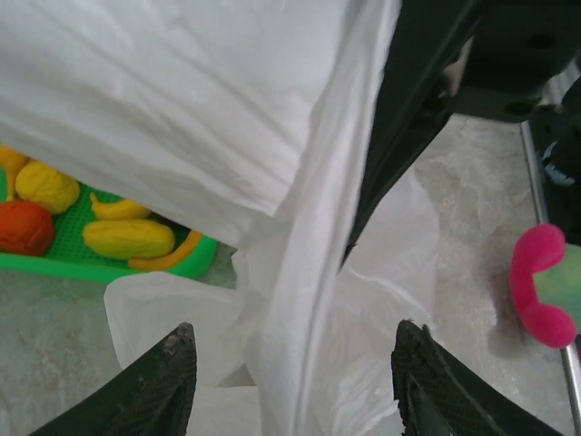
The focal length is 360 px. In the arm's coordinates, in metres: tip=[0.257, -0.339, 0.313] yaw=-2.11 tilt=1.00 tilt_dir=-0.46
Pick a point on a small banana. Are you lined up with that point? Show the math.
Small banana: at (118, 209)
Going straight down, the gripper lands at: (333, 399)
Offset right in the image ≈ -0.261 m
Offset up in the image ≈ 0.220 m
Image right, in the arm's axes = (cos(yaw), sin(yaw)) = (cos(-2.11), sin(-2.11)) = (-0.513, -0.858)
Image up, in the arm's axes = (-sin(yaw), cos(yaw)) = (0.858, -0.513)
Move = offset right * image right + offset up * image up = -0.261 * (-0.513, -0.858) + 0.220 * (0.858, -0.513) = (0.323, 0.111) m
Target = tip + move = (0.257, -0.339) + (0.323, 0.111) = (0.580, -0.228) m
Distance to move = sqrt(0.323^2 + 0.111^2) = 0.342 m
Lined up (within 0.02 m)? 0.342 >= 0.02, so no
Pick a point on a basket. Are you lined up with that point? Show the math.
Basket: at (54, 268)
Going straight down, the gripper lands at: (333, 399)
Offset right in the image ≈ -0.273 m
Offset up in the image ≈ 0.117 m
Image right, in the arm's axes = (cos(yaw), sin(yaw)) = (cos(-2.11), sin(-2.11)) = (-0.513, -0.858)
Image up, in the arm's axes = (-sin(yaw), cos(yaw)) = (0.858, -0.513)
Move = offset right * image right + offset up * image up = -0.273 * (-0.513, -0.858) + 0.117 * (0.858, -0.513) = (0.240, 0.174) m
Target = tip + move = (0.257, -0.339) + (0.240, 0.174) = (0.497, -0.165) m
Distance to move = sqrt(0.240^2 + 0.174^2) = 0.296 m
Lined up (within 0.02 m)? 0.296 >= 0.02, so no
